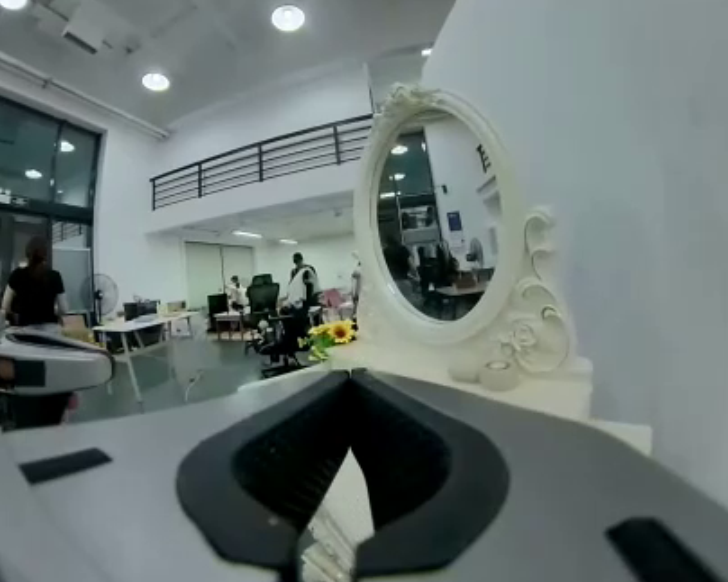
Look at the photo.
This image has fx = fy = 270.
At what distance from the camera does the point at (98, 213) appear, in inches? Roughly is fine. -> Looks like 151 in.
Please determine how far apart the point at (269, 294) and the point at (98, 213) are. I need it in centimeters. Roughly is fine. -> ~408 cm
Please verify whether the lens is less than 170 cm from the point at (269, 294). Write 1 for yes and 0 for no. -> 0
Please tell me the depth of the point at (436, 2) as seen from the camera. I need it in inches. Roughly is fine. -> It's about 117 in away.
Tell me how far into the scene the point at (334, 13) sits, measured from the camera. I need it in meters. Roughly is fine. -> The depth is 3.06 m.
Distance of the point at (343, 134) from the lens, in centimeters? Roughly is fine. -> Close to 421 cm.
